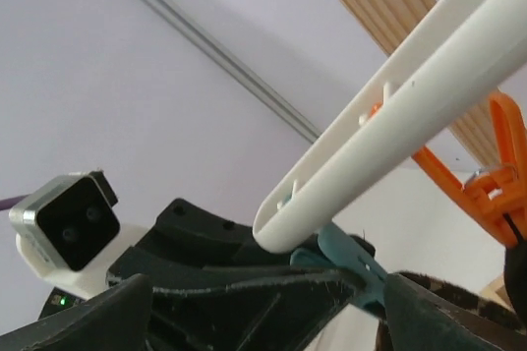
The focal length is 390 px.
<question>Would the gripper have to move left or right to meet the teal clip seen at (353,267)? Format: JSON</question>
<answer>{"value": "right"}</answer>
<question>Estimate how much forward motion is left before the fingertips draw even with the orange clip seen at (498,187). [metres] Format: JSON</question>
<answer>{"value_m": 0.02}</answer>
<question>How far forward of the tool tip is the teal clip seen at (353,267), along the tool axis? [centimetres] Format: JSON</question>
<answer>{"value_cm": 1}</answer>
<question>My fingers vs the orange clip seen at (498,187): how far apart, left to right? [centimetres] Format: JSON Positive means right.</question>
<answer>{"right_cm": 8}</answer>
